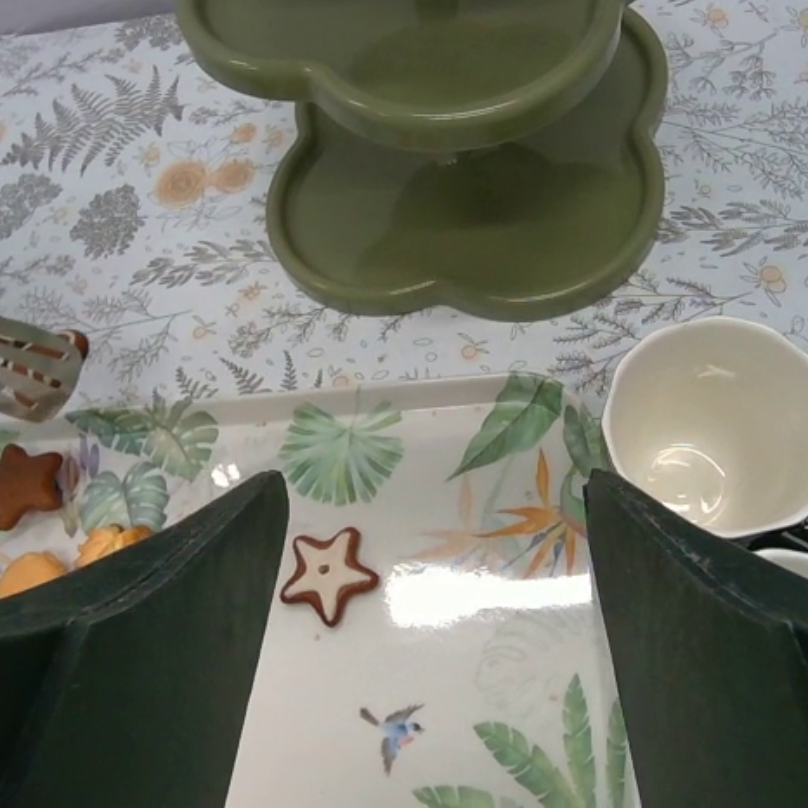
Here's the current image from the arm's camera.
**If a wipe transition reveals the image starting from the left edge, is the gripper revealed before or after the brown star at (21, 486)?**
after

**If the arm slides the brown star at (21, 486) to the right in the image, does that move it away from or toward the white mug at (723, 418)?**
toward

